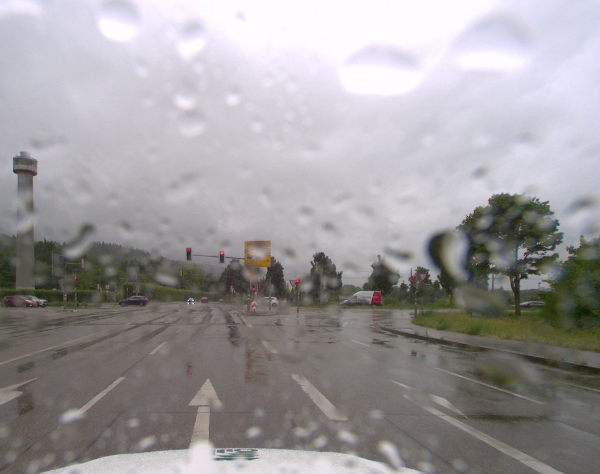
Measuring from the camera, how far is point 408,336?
18198 mm

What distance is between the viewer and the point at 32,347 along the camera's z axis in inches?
418

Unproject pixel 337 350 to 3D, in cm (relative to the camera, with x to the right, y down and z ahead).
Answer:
(101, 328, 1179)

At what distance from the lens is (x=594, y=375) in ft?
31.8

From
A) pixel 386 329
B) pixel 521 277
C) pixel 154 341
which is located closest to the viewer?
pixel 154 341

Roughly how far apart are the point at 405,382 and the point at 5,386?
23.4 feet

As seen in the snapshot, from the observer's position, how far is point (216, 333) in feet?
51.6

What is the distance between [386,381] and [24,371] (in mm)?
7139

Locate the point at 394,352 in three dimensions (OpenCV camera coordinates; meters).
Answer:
(2.58, 3.29, 11.81)

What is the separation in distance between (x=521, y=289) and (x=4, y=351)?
35865 millimetres

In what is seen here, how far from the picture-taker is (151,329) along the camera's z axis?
16.5 m

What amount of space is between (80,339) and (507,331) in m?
16.5

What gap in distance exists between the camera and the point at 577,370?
1015 centimetres

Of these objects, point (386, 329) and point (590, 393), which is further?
point (386, 329)

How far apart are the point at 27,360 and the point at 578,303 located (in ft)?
89.7

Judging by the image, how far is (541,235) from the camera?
3253 centimetres

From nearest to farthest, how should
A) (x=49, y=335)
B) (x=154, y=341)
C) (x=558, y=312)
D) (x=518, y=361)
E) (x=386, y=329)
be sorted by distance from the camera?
(x=518, y=361)
(x=154, y=341)
(x=49, y=335)
(x=386, y=329)
(x=558, y=312)

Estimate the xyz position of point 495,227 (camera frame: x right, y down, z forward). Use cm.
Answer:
(1376, -40, 3333)

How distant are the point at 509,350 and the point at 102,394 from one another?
36.7 feet

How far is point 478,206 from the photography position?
3592 centimetres

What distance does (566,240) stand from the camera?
32.8 m

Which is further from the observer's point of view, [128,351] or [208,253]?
[208,253]

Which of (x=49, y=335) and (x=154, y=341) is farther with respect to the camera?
(x=49, y=335)
